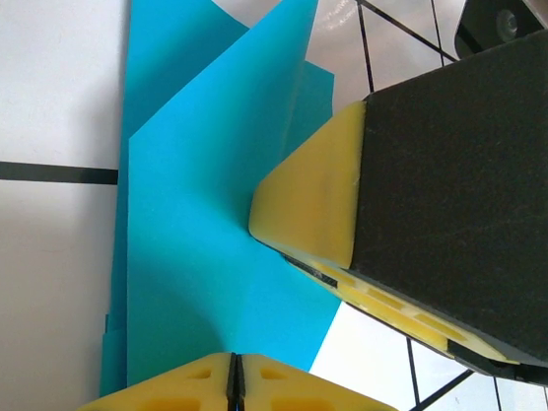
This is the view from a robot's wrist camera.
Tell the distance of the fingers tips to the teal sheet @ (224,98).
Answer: 7.4 cm, roughly.
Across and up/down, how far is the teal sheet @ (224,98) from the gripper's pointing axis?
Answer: It's 0.4 cm to the left and 5.6 cm up.
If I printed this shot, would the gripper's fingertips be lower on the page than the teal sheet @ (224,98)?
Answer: Yes.
